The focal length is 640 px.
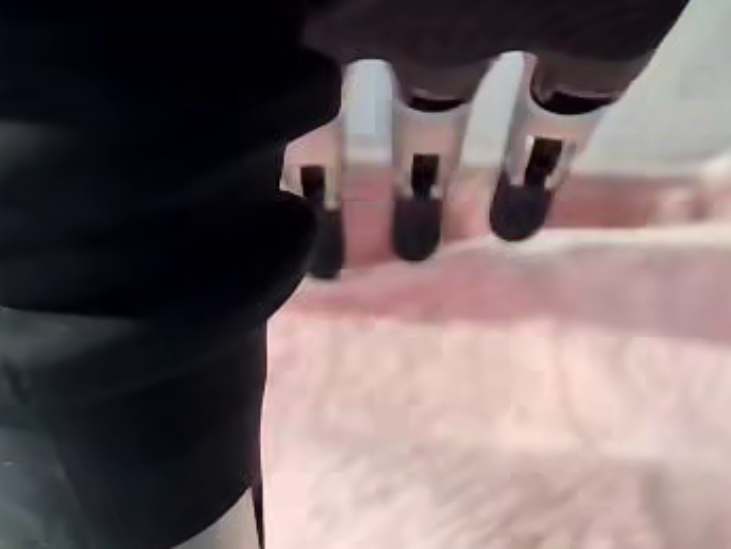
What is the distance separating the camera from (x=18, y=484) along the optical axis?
0.212 ft

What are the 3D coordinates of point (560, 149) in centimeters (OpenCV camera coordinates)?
(3.9, -2.4, 12.9)

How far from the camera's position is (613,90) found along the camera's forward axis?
10.0 cm

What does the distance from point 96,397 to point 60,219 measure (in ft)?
0.059

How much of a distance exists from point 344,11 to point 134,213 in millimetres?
31

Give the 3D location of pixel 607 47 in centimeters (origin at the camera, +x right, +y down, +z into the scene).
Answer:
(3.1, -2.9, 8.6)

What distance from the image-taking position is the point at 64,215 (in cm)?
5.1

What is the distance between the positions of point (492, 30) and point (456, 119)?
43 millimetres

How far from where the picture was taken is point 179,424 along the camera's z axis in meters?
0.066

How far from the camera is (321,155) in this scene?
0.134m

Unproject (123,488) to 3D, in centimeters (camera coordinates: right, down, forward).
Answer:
(-2.6, 2.3, 6.6)

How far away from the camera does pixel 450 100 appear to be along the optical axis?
4.39 inches

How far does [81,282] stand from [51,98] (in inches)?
0.63

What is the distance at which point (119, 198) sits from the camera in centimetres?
5.2

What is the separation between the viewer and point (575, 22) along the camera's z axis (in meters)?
0.081

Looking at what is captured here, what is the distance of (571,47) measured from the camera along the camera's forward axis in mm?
85

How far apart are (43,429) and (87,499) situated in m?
0.010
